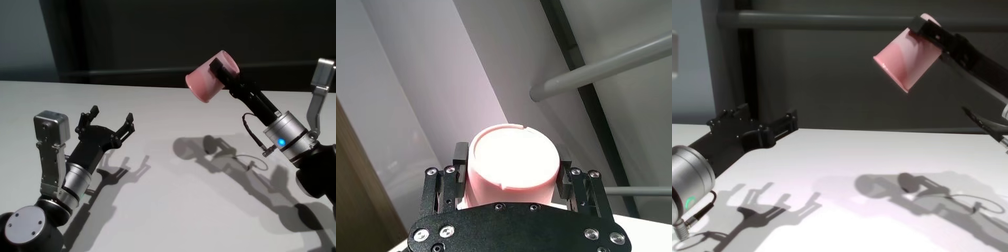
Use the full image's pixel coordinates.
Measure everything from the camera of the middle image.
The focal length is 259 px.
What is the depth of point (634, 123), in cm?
80.8
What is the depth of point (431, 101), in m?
0.922
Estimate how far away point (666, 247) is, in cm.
34.3
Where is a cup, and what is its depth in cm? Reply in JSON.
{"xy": [513, 156], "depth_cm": 15.2}
